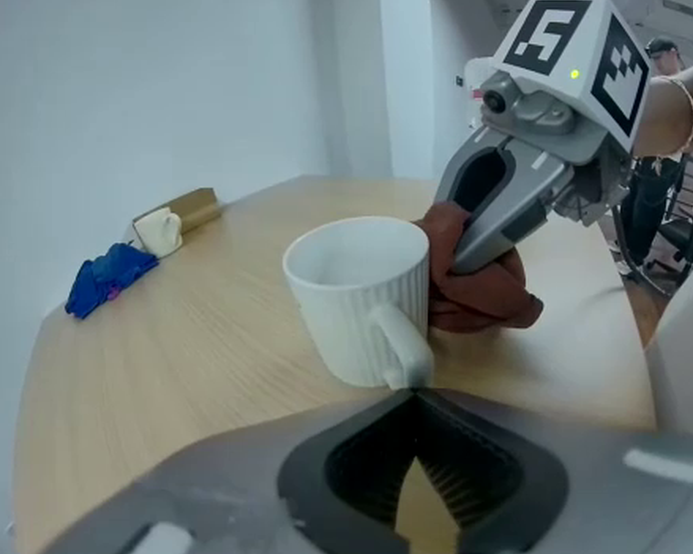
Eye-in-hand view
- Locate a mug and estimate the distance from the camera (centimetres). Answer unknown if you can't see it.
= (355, 297), 12 centimeters
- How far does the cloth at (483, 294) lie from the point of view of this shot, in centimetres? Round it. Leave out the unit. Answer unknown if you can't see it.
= 14
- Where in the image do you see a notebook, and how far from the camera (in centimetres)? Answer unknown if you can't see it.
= unknown
